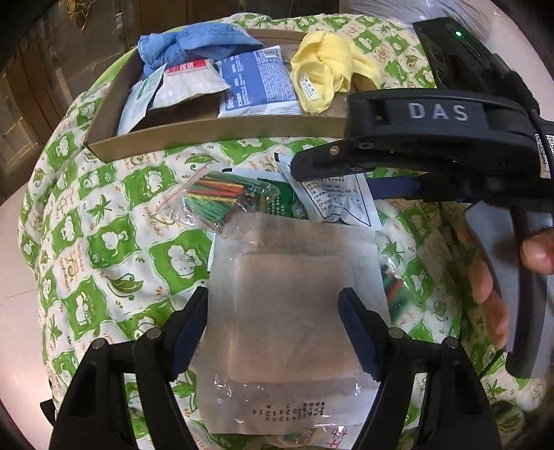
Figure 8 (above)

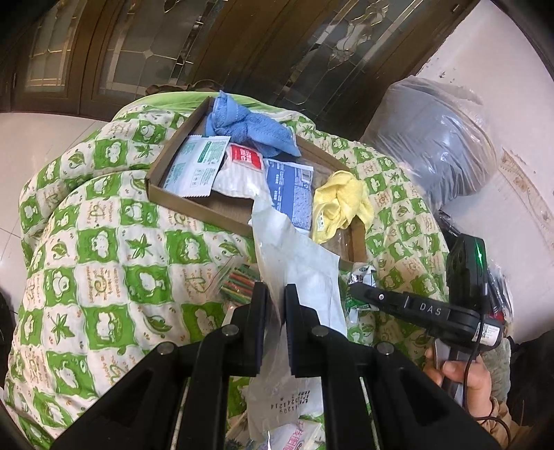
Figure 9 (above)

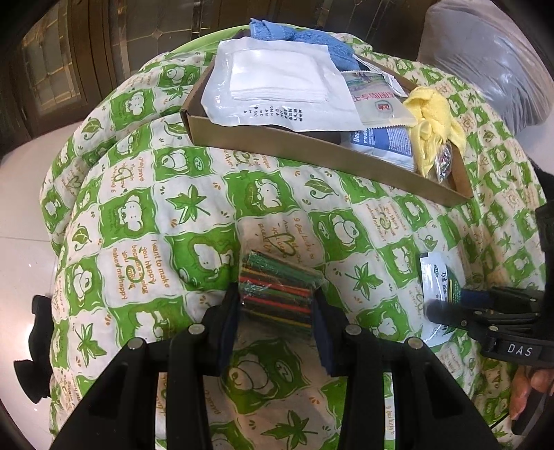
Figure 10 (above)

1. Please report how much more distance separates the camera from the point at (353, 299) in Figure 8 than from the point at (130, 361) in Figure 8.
42 millimetres
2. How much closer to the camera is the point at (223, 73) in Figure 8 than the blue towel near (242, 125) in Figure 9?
98 millimetres
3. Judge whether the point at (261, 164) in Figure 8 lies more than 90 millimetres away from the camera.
yep
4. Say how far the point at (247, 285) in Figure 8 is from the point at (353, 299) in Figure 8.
61 millimetres
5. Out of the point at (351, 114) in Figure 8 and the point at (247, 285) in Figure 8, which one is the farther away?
the point at (247, 285) in Figure 8
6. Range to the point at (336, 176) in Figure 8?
106 millimetres
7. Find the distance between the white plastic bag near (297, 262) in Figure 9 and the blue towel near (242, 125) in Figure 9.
224 millimetres
